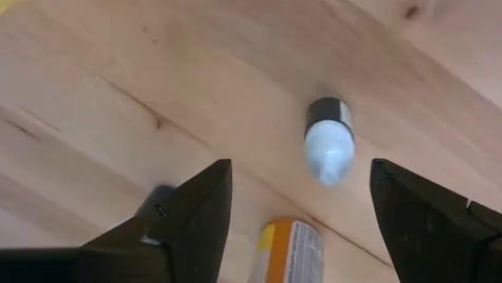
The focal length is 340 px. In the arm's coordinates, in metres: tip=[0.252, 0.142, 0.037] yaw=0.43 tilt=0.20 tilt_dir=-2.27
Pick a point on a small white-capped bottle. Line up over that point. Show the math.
Small white-capped bottle: at (328, 140)
Spot straight below the gripper: (311, 169)
Error right in the picture ~ 0.005 m
Error up in the picture ~ 0.009 m
Picture right, in the arm's axes = (cos(yaw), sin(yaw)) = (cos(0.43), sin(0.43)) = (0.909, 0.417)
Picture up, in the arm's axes = (-sin(yaw), cos(yaw)) = (-0.417, 0.909)
Move = error right * picture right + error up * picture up = 0.005 * (0.909, 0.417) + 0.009 * (-0.417, 0.909) = (0.001, 0.010) m
New position = tip + move = (0.252, 0.142) + (0.001, 0.010) = (0.253, 0.152) m
Distance to move = sqrt(0.001**2 + 0.010**2) = 0.010 m
Lined up to begin with (within 0.02 m)? 0.010 < 0.02, so yes
